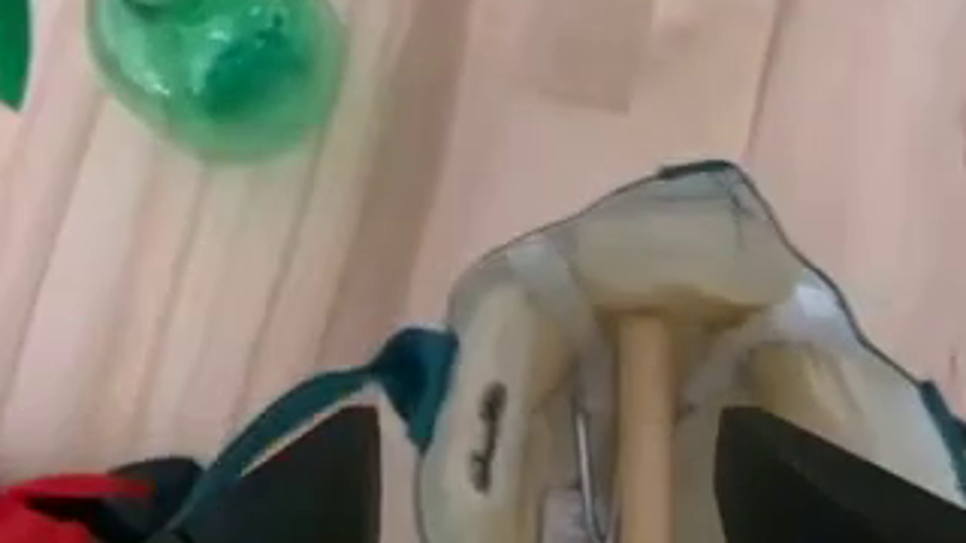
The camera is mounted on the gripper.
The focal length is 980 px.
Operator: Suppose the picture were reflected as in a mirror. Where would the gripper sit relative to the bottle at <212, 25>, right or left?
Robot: Left.
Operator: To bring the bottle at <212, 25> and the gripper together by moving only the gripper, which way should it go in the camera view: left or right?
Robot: Left.
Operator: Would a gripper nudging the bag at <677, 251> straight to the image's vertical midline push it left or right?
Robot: Left.
